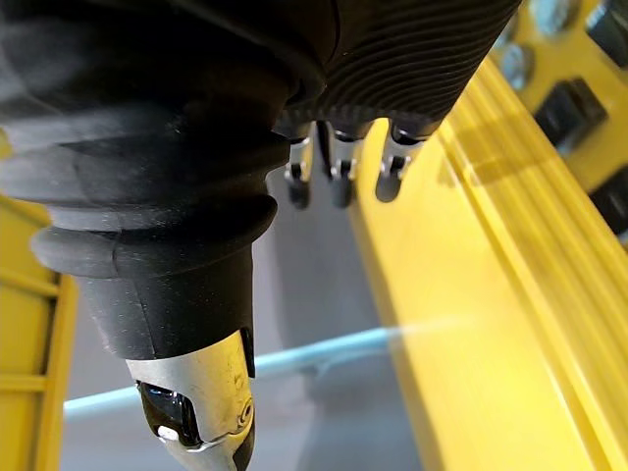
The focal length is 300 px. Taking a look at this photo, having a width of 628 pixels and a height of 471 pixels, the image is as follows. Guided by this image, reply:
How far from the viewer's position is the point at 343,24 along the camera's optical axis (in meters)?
0.064

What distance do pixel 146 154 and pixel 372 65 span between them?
0.200ft

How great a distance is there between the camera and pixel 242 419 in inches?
4.11

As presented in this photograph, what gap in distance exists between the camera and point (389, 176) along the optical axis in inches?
6.23

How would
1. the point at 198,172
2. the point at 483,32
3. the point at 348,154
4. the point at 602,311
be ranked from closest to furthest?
the point at 198,172, the point at 483,32, the point at 602,311, the point at 348,154

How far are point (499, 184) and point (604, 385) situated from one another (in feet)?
0.287

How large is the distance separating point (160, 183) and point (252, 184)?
0.019 meters

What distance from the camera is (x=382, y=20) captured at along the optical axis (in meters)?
0.067

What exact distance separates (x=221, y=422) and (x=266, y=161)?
0.086 m

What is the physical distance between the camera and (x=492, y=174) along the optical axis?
13.7 cm

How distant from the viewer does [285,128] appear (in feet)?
0.376

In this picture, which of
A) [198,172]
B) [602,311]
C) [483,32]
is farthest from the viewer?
[602,311]

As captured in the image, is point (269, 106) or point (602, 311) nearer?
point (269, 106)

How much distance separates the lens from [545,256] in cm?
12.4

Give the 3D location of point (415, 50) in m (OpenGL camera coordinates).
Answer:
(0.028, 0.050, -0.075)

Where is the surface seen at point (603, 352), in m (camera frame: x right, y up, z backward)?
(0.113, -0.040, -0.110)

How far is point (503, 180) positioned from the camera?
13.4 cm

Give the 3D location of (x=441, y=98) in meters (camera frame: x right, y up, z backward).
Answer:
(0.043, 0.047, -0.094)

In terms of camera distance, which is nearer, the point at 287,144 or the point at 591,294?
the point at 287,144

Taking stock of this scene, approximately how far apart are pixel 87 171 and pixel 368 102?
7.9cm

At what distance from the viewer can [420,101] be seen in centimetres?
9.5

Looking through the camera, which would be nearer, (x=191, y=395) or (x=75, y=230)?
(x=75, y=230)
